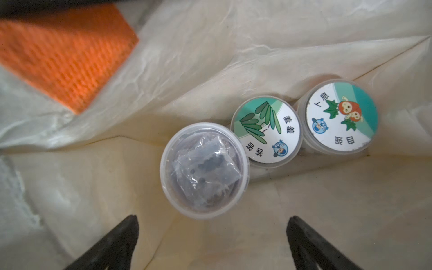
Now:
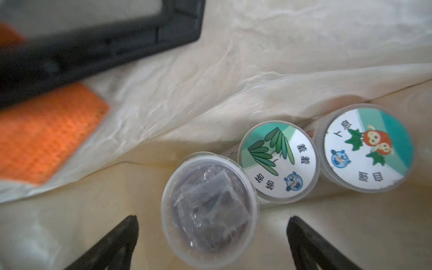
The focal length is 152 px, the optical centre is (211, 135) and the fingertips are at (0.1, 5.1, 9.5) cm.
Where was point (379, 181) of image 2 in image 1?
[352, 143]
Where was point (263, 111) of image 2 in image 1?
[253, 90]
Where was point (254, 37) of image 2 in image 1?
[251, 1]
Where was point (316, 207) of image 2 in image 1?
[297, 178]
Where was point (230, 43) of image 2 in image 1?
[231, 3]
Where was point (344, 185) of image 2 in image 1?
[323, 149]
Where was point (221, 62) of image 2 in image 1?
[223, 23]
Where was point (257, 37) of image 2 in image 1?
[253, 1]
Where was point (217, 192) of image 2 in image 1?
[212, 156]
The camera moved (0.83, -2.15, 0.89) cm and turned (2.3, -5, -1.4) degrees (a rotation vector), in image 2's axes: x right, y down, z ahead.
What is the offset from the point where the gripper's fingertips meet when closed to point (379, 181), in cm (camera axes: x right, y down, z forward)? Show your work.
Same point in image 1: (352, 143)
Lens distortion: small, but non-square pixels can throw off triangulation
Depth by eye ≈ 14.7 cm
Right of the camera ≈ 16.4 cm
Down from the camera ≈ 4.1 cm
From the fingertips = (right, down, depth) − fingertips = (16.4, 4.1, 14.7) − (0.1, 5.1, 9.5) = (16.3, -1.0, 5.2) cm
Between the fingers? no
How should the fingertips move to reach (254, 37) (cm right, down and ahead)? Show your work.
Same point in image 1: (251, 1)
Lens distortion: small, but non-square pixels can throw off triangulation
Depth by eye ≈ 8.2 cm
Right of the camera ≈ 2.4 cm
Down from the camera ≈ -5.0 cm
From the fingertips = (right, down, depth) − fingertips = (2.4, -5.0, 8.2) − (0.1, 5.1, 9.5) = (2.3, -10.1, -1.3) cm
Between the fingers? no
